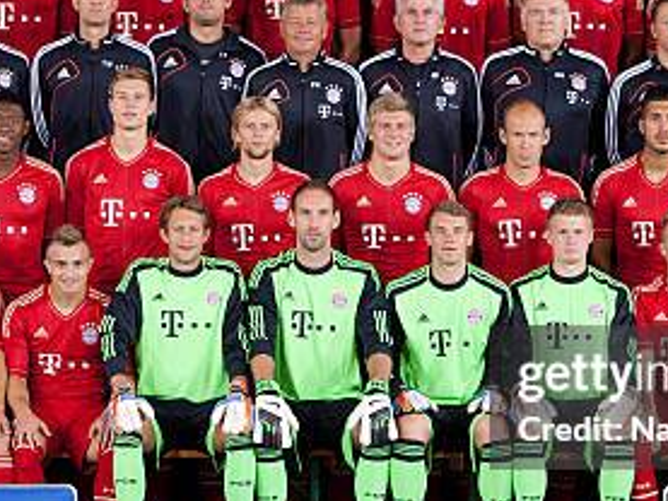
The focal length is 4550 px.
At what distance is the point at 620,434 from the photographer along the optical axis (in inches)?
649

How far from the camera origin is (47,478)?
1832 cm

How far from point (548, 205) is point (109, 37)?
2.30 meters

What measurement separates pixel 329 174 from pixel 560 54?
1.09 m

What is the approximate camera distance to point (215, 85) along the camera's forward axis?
18.9 m

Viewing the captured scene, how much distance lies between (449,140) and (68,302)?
2.15 meters

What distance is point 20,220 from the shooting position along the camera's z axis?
1816 centimetres

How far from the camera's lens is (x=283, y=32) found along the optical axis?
18.8 metres

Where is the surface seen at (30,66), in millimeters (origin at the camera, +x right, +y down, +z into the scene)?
(-1277, -775, 19130)

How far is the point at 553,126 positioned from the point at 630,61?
114 centimetres

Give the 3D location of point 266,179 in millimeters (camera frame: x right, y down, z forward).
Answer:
(-268, -282, 18048)

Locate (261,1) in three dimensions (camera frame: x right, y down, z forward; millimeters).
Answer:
(-317, -1092, 19921)

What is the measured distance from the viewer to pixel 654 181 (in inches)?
715

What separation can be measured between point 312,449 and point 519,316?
923 mm

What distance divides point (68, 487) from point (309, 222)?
75.0 inches

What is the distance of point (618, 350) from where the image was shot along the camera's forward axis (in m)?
16.8

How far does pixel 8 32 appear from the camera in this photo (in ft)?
65.3

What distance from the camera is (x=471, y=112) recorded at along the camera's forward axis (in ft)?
61.7
